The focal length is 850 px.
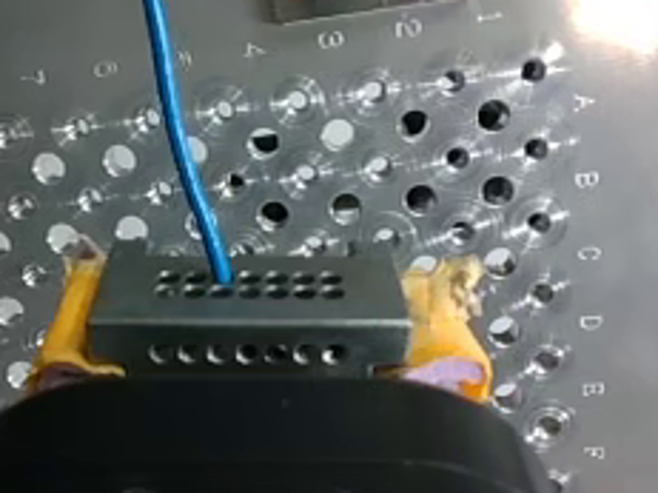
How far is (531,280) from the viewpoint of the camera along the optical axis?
0.788 feet

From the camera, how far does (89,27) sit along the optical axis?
0.219m

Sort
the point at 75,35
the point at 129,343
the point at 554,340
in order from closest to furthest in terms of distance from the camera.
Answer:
the point at 129,343 → the point at 75,35 → the point at 554,340

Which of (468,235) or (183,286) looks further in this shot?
(468,235)

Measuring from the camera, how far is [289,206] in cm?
23.3

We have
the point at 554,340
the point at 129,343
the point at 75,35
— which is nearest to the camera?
the point at 129,343

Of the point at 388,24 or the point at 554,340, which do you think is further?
the point at 554,340

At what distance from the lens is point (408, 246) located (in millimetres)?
237

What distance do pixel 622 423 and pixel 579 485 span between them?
0.023m

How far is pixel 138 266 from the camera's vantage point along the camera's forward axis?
4.87 inches

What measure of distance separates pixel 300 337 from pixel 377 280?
0.015 metres

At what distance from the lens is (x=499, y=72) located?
224 mm

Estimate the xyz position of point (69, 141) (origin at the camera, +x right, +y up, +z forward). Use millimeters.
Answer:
(-71, 29, 227)

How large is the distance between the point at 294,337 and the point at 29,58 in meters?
0.146

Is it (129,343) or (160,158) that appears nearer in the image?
(129,343)

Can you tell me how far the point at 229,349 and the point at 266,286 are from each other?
0.43 inches

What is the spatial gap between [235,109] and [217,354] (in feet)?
0.403

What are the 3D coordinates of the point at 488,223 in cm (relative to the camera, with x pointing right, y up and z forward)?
(4.3, 0.6, 23.5)

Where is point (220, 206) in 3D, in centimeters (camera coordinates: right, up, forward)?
(-3.0, 1.1, 23.3)

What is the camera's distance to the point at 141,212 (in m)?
0.233

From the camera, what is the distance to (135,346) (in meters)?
0.113

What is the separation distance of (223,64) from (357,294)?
12.2cm

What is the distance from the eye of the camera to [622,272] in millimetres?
240
